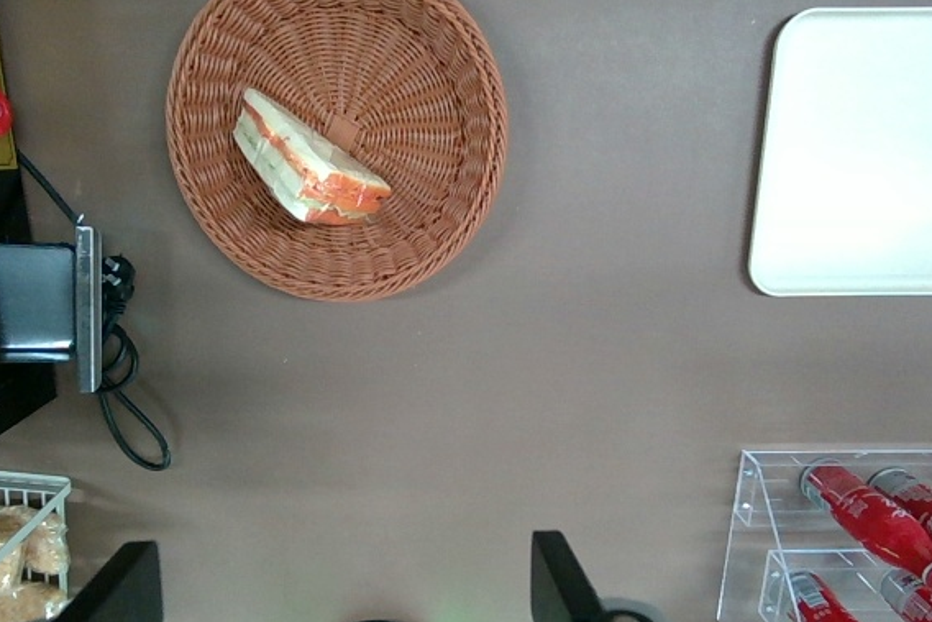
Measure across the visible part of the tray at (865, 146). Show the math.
Real span ≈ 26.9 cm
Edges: (854, 9), (854, 294)
Span in pixels = 294 - 9 = 285 px
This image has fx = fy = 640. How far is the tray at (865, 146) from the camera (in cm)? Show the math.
Distance = focal length * real span / span in pixels = 640 * 26.9 / 285 = 60.4 cm
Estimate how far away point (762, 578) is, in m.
0.729
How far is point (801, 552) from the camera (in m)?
0.711
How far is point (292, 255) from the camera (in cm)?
60.2
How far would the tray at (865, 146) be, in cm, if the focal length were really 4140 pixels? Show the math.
Distance = focal length * real span / span in pixels = 4140 * 26.9 / 285 = 390.8 cm
